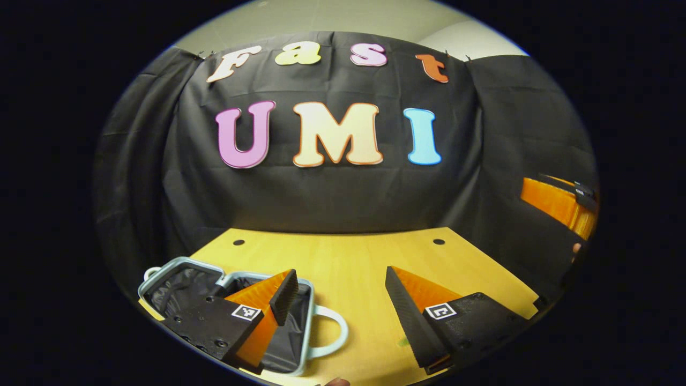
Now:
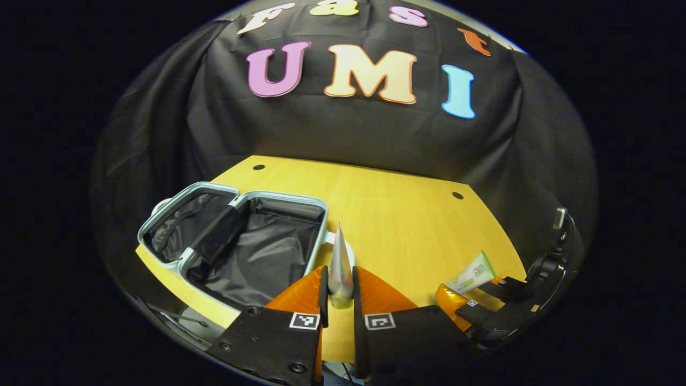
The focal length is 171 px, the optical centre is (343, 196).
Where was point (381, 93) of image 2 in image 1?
[349, 157]
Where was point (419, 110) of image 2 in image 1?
[387, 168]
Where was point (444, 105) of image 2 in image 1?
[410, 156]
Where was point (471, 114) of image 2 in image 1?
[438, 158]
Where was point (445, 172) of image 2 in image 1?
[422, 222]
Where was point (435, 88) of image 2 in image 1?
[400, 138]
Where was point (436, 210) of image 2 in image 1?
[422, 264]
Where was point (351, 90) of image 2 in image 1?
[319, 158]
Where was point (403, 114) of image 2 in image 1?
[373, 175]
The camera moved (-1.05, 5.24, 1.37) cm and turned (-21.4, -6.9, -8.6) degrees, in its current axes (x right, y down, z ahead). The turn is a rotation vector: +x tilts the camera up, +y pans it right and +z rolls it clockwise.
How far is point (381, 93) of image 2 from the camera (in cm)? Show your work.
In image 1: (349, 157)
Lens distortion: too large to triangulate
Depth by eye ≈ 51.2 cm
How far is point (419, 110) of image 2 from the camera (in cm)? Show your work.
In image 1: (387, 168)
Lens distortion: too large to triangulate
Depth by eye ≈ 53.0 cm
